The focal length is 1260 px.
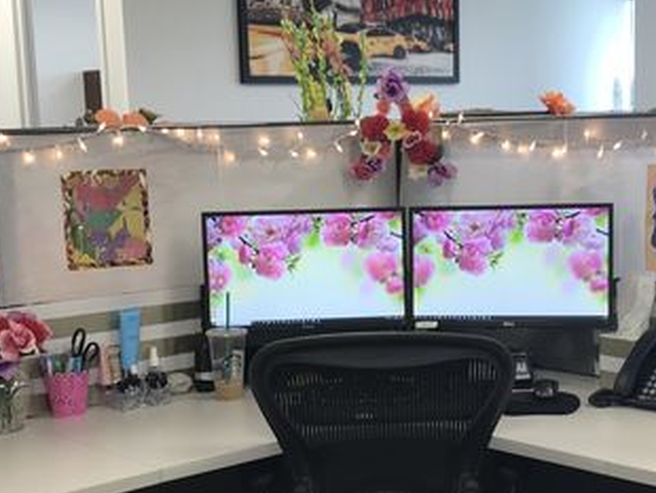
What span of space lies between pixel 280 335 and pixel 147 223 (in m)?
0.44

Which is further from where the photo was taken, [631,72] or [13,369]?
[631,72]

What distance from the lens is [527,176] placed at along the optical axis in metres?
3.33

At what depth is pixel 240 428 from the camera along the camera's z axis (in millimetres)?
2853

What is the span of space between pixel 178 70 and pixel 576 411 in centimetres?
462

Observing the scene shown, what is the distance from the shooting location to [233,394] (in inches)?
125

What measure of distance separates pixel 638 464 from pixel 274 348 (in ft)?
2.41

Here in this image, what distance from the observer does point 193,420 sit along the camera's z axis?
116 inches

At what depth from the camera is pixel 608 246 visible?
10.1 feet

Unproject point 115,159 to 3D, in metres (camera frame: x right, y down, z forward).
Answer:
(-0.52, -0.21, 3.17)

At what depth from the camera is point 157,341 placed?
3252 mm

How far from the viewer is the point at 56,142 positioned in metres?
3.07

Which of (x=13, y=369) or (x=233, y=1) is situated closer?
(x=13, y=369)

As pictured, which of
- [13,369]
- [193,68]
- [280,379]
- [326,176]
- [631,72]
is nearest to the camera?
[280,379]

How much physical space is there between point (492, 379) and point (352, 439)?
305mm

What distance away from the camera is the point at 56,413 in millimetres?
3009

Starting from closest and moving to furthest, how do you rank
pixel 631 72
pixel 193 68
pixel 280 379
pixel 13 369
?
pixel 280 379 < pixel 13 369 < pixel 193 68 < pixel 631 72

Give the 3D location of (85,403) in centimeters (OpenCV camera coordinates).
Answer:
(-58, 38, 307)

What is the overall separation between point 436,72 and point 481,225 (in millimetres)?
5151

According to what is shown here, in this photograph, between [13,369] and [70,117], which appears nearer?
[13,369]

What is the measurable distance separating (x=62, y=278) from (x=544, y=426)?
3.97 ft

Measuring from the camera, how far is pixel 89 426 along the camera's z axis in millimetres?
2926

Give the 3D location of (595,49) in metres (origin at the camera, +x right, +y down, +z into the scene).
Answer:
(1.98, -1.45, 9.30)
